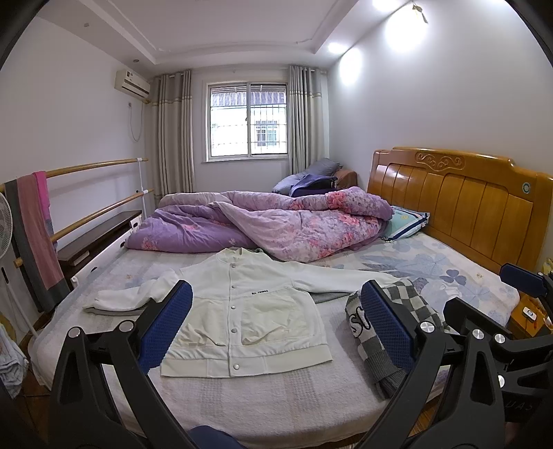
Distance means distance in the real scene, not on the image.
What distance is there between the spot at pixel (449, 223) and the spot at pixel (180, 99)?
Answer:
3.8 m
What distance is there between the spot at pixel (265, 341) and the spot at pixel (145, 207)?
Answer:
2.9 m
What distance is there between the spot at pixel (269, 142) and the spot at pixel (135, 194)?
Answer:
2.3 m
